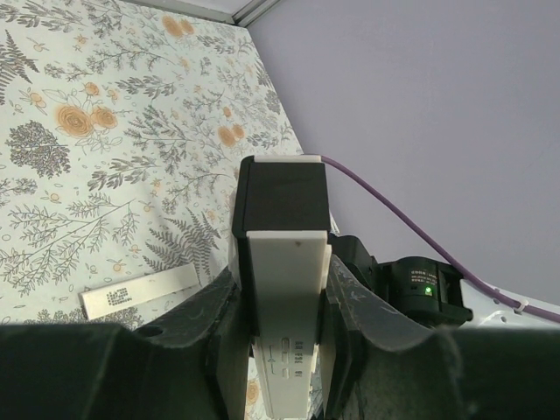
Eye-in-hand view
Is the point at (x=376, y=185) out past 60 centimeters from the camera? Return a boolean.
True
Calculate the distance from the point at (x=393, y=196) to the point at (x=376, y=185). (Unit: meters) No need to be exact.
~0.06 meters
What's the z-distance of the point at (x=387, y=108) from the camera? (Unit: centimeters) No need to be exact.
~78 centimeters
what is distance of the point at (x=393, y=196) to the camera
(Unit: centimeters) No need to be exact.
~82 centimeters
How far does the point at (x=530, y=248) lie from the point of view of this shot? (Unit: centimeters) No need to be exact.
~72 centimeters
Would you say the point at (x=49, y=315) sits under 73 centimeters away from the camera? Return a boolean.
True
